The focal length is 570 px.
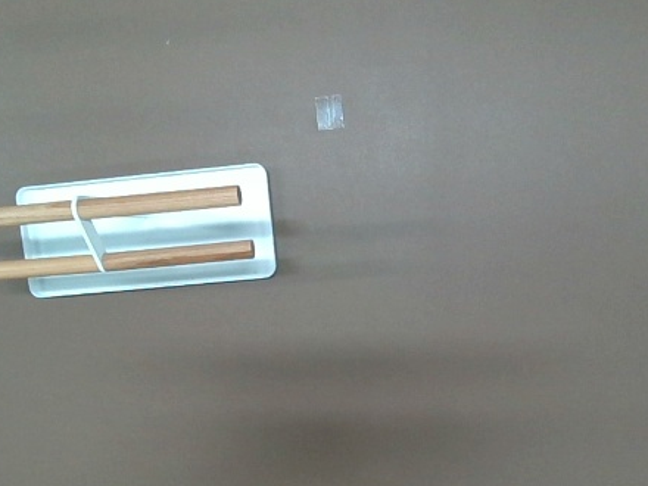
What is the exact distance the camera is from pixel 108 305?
21.78 inches

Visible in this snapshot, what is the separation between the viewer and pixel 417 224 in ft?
1.742

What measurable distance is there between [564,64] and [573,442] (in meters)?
0.351

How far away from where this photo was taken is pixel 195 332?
0.547m

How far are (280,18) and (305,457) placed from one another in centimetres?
41.3

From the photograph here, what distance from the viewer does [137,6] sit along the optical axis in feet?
1.796

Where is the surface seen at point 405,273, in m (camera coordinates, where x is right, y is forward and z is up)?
(0.077, 0.532, -0.029)

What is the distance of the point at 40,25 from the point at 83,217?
24.2cm

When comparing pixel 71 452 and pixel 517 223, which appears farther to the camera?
pixel 71 452

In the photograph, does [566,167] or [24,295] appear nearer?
[566,167]

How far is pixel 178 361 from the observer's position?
1.801 ft

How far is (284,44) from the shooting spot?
21.18 inches

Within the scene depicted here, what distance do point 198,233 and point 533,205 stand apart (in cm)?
31.1

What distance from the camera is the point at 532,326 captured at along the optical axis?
524 mm

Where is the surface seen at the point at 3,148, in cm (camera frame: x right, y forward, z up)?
(-30.6, 55.8, 9.0)

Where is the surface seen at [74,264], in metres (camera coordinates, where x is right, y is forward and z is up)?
(-0.199, 0.459, -0.017)

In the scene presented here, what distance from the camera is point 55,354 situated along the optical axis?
0.558 meters

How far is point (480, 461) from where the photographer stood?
529 millimetres

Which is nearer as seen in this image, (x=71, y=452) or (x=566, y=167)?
(x=566, y=167)

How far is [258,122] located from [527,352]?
0.330 m

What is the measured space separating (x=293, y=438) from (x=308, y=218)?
212 mm
